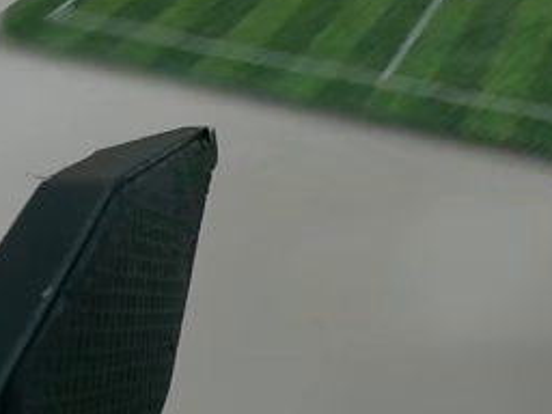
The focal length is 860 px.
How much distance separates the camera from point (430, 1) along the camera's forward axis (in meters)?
0.24

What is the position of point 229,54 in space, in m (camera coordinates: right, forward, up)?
(-0.012, 0.233, 0.041)

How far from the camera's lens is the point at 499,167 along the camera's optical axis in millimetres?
188

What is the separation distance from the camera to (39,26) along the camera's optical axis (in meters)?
0.25

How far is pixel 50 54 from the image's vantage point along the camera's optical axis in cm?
24.4

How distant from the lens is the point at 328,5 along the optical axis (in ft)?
0.81

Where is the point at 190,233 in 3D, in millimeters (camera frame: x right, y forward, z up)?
(-9, 99, -3)

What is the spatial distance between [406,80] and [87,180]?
14.6cm

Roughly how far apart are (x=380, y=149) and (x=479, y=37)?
54 mm

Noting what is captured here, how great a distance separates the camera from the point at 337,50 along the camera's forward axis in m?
0.23

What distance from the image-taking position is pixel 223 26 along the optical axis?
0.799 feet

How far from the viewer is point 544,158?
18.8 centimetres

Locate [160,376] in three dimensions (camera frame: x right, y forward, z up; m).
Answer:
(-0.011, 0.089, -0.016)

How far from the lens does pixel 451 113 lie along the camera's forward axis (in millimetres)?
203
